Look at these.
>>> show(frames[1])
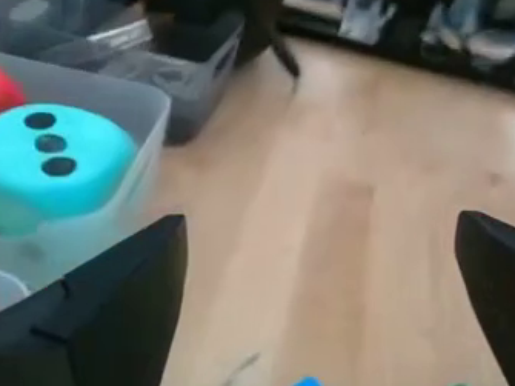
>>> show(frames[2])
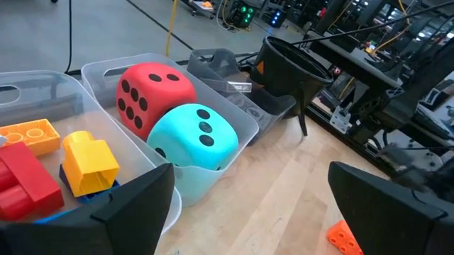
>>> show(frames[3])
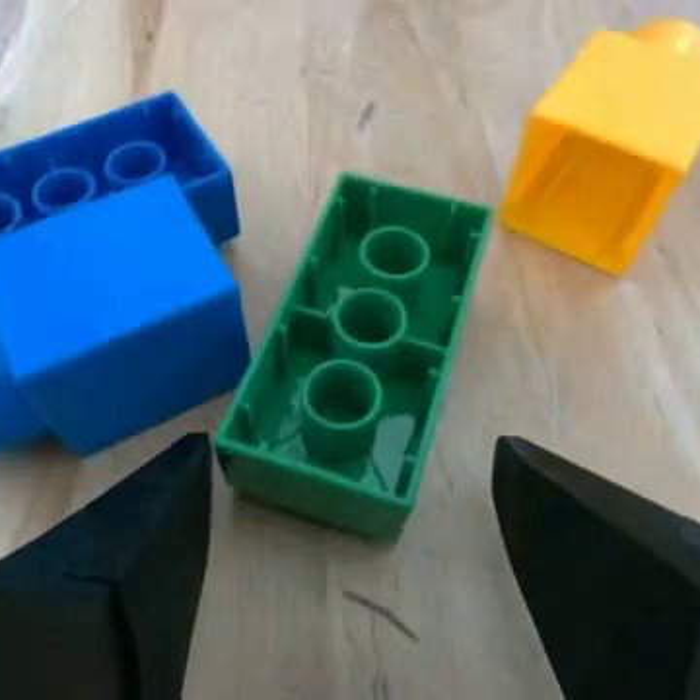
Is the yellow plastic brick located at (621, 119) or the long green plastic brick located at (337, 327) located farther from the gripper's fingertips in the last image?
the yellow plastic brick
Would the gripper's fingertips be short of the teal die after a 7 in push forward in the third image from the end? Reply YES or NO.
NO
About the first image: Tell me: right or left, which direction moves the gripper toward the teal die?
left
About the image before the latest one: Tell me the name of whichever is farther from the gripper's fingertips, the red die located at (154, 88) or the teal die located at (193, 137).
the red die
